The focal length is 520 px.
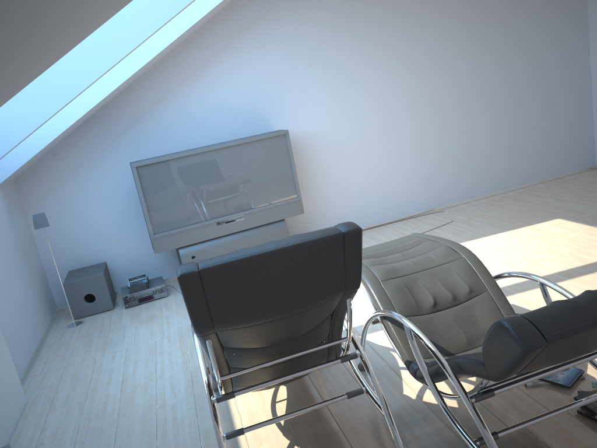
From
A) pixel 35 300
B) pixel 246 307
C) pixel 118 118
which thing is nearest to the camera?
pixel 246 307

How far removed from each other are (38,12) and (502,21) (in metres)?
6.27

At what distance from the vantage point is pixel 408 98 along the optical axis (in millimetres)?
6365

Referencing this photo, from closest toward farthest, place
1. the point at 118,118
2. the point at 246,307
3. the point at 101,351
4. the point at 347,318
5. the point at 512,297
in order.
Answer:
the point at 246,307 → the point at 347,318 → the point at 512,297 → the point at 101,351 → the point at 118,118

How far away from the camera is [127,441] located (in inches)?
122

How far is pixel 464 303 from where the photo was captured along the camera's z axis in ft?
9.53

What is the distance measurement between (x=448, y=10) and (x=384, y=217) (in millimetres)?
2633

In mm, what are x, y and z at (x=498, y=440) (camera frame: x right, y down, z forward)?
(975, 1052, 2518)

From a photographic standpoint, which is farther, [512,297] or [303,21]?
[303,21]

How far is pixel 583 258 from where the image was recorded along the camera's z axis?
14.5 ft

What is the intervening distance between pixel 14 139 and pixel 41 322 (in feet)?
7.46

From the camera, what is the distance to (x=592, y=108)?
23.3 ft

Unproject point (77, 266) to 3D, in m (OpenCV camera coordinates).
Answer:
(-2.44, 0.47, 5.70)

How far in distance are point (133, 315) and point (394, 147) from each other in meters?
3.63

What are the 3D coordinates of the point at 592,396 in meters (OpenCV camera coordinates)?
(1.27, 0.74, 2.23)

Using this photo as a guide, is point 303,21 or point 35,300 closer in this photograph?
point 35,300

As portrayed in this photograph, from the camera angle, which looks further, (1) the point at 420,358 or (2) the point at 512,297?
(2) the point at 512,297

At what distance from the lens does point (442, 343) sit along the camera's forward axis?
2746 mm

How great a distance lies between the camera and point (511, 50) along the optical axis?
21.7ft

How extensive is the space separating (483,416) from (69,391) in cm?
292

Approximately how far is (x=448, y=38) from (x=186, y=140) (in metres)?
3.41

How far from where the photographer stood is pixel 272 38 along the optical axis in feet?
19.0

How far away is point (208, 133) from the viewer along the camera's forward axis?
581 centimetres
